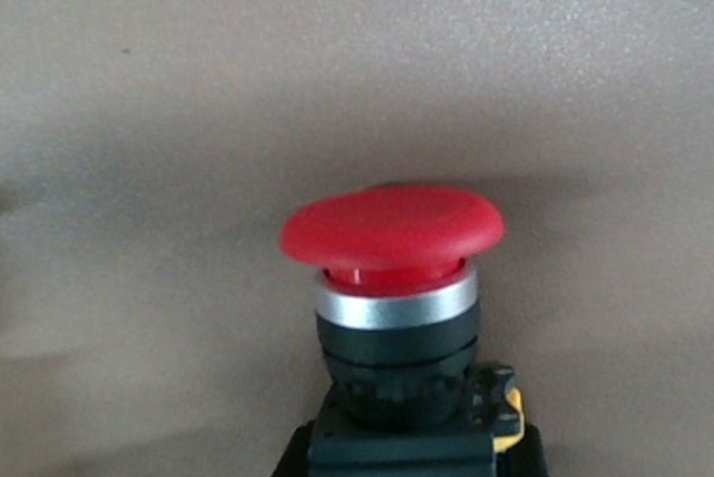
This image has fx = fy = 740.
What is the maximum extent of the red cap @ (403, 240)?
About 0.038 metres
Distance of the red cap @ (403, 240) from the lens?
About 0.122 metres
